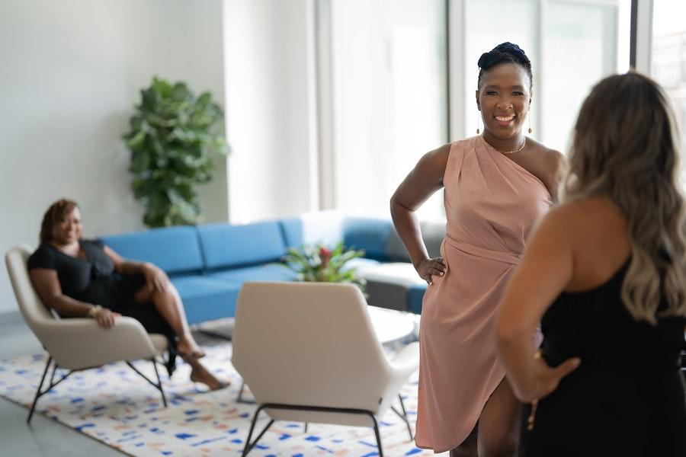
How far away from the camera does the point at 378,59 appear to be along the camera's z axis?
759 centimetres

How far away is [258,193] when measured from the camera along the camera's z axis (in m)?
7.91

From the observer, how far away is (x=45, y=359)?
5711 mm

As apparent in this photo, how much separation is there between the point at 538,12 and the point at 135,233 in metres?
3.49

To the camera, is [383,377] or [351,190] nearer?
[383,377]

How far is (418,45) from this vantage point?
7180 mm

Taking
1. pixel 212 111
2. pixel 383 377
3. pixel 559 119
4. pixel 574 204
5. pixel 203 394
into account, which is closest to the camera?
pixel 574 204

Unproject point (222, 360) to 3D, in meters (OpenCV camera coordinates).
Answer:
(-0.81, 0.89, 5.55)

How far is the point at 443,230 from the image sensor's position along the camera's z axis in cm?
623

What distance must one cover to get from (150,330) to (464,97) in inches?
130

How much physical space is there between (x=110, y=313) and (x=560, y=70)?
378 centimetres

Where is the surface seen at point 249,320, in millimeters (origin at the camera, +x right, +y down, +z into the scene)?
(-373, 367, 3314)

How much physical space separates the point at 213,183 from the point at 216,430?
402cm

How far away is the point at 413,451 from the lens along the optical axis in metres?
3.80

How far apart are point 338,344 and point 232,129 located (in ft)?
15.6

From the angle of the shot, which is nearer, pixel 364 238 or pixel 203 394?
pixel 203 394

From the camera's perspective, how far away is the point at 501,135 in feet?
8.16

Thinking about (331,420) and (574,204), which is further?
(331,420)

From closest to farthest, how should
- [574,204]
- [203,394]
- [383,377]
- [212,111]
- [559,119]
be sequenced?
[574,204] < [383,377] < [203,394] < [559,119] < [212,111]

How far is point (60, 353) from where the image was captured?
14.2 ft

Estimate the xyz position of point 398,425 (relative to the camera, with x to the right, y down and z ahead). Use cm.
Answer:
(28, 99, 418)

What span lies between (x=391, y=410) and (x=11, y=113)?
438 cm

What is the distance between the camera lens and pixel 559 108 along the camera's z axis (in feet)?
20.6
